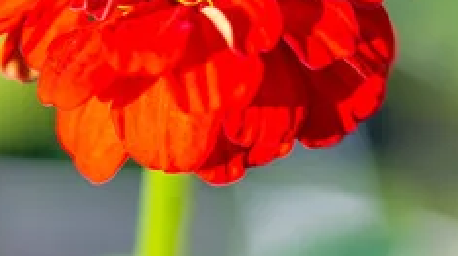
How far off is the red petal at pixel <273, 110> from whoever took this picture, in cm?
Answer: 25.9 cm
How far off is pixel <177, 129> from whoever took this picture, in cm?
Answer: 25.7 cm
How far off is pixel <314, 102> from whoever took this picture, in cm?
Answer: 26.6 cm
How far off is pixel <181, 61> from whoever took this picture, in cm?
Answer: 25.7 cm
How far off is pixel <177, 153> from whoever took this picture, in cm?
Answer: 25.7 cm
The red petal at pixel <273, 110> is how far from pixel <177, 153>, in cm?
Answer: 1.4 cm
